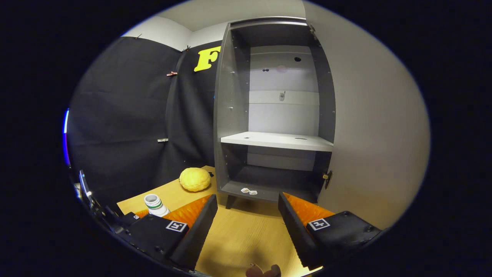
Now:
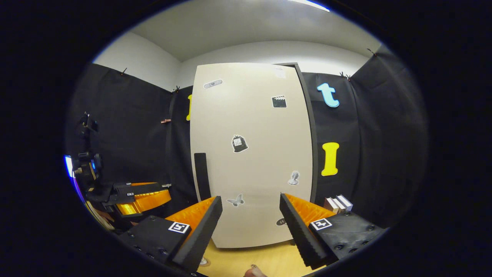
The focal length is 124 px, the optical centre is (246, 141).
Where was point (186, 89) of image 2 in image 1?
[197, 47]
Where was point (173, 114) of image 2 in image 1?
[181, 68]
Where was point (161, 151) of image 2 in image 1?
[163, 102]
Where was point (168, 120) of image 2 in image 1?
[174, 73]
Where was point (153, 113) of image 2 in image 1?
[160, 66]
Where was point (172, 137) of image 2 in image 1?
[176, 89]
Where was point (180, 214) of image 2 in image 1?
on the gripper
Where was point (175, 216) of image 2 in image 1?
on the gripper
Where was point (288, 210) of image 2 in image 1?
on the gripper
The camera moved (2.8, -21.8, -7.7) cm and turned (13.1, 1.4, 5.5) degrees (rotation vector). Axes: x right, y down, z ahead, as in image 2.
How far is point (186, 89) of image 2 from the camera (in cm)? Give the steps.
In image 1: (197, 47)
Lens distortion: too large to triangulate
Estimated depth ≈ 115.4 cm
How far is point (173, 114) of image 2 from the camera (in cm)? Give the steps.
In image 1: (181, 68)
Lens distortion: too large to triangulate
Estimated depth ≈ 111.8 cm
